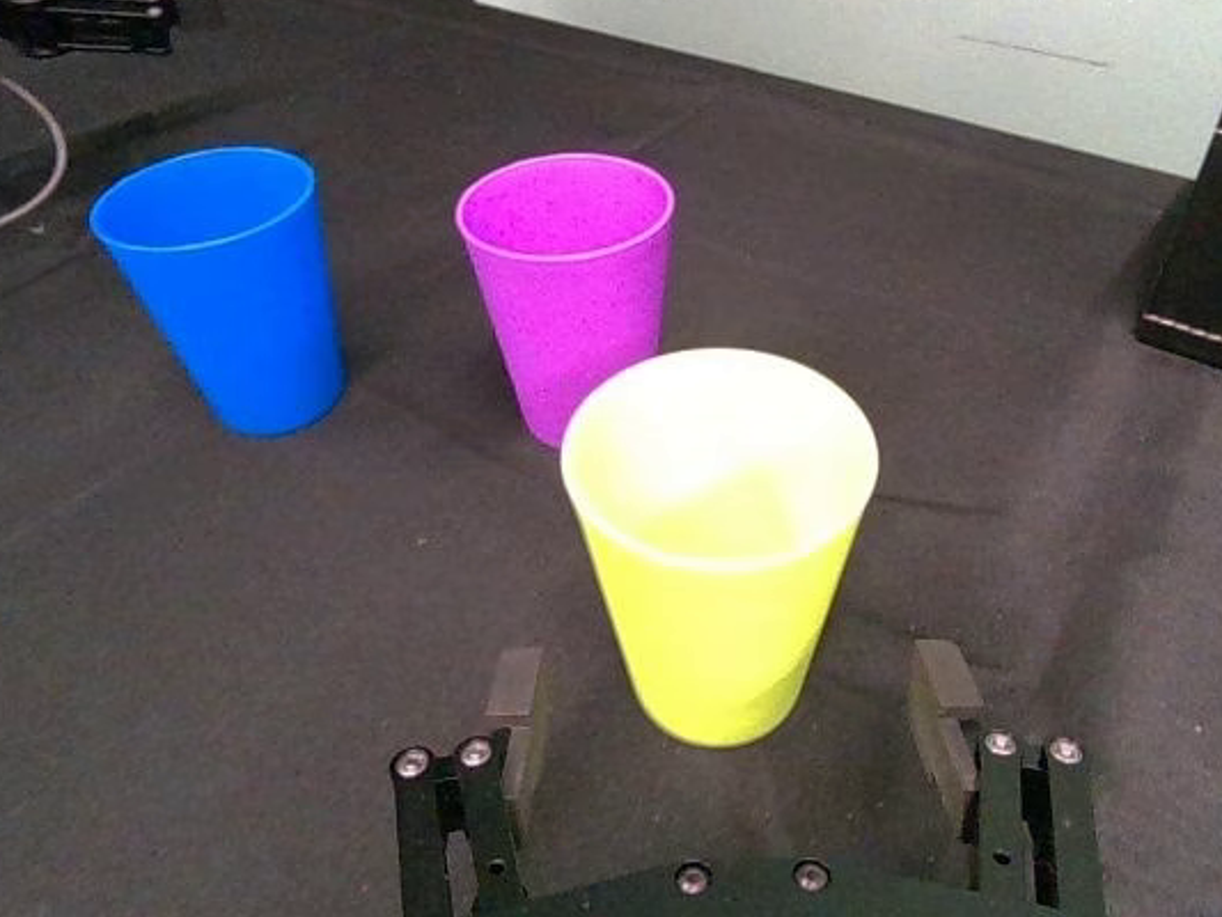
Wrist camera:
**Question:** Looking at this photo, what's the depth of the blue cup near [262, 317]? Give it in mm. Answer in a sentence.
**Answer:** In camera coordinates, the blue cup near [262, 317] has a depth of 275 millimeters.

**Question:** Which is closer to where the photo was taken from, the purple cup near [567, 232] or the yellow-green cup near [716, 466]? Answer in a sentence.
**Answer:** Comparing how far the purple cup near [567, 232] and the yellow-green cup near [716, 466] are from the camera, the nearer is the yellow-green cup.

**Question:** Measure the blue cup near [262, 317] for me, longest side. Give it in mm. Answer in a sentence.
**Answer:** The object referred to as the blue cup near [262, 317] is roughly 93 millimeters long.

